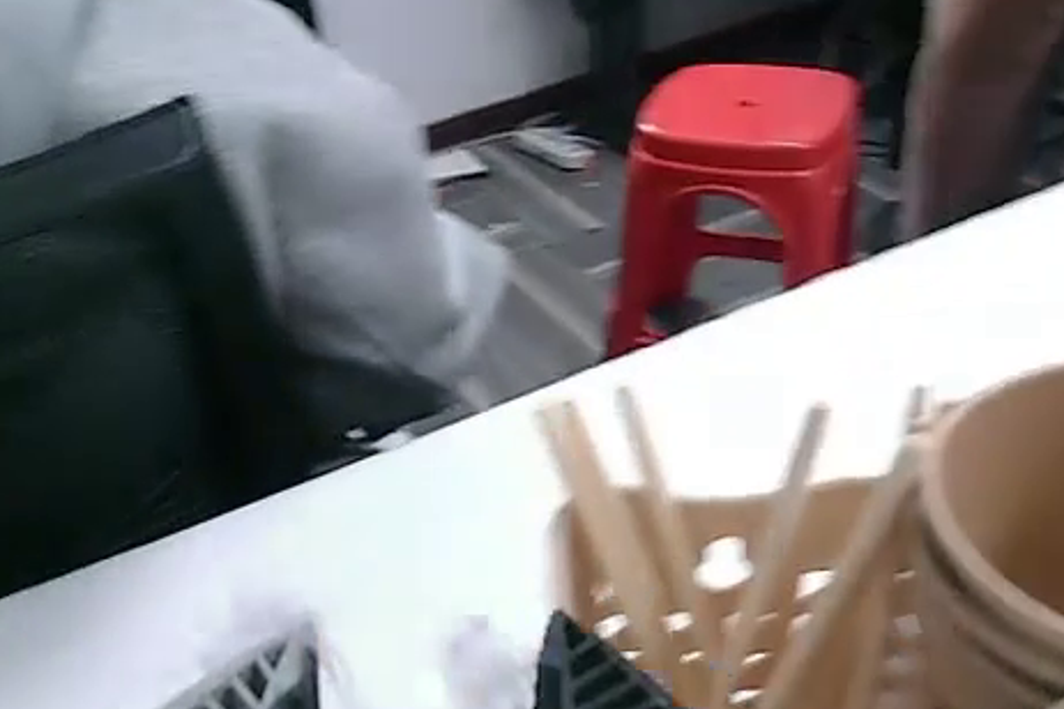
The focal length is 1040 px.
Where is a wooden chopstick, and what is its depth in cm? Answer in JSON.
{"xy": [604, 516], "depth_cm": 22.2}
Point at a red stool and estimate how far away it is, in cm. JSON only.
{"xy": [763, 136], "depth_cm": 128.4}
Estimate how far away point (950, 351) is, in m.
0.483
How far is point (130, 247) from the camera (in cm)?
45.4
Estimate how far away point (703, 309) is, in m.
1.707
